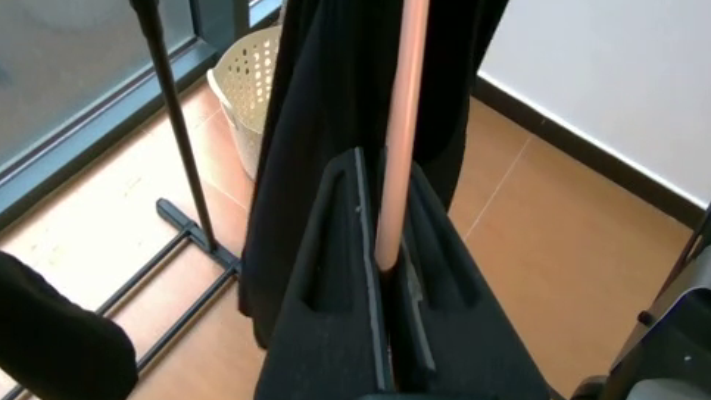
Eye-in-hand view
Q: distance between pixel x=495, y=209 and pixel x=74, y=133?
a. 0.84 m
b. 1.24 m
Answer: b. 1.24 m
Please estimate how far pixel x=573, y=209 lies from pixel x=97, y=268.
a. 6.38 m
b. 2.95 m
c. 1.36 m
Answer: c. 1.36 m
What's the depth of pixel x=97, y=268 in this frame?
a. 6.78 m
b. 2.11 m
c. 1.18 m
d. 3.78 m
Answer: c. 1.18 m
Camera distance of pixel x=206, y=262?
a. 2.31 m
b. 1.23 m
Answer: b. 1.23 m
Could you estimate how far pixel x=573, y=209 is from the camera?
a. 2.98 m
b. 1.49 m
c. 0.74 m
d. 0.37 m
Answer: b. 1.49 m
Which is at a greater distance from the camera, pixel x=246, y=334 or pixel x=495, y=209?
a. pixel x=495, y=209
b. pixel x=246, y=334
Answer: a. pixel x=495, y=209
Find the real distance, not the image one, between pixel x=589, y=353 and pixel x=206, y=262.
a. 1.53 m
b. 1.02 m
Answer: b. 1.02 m
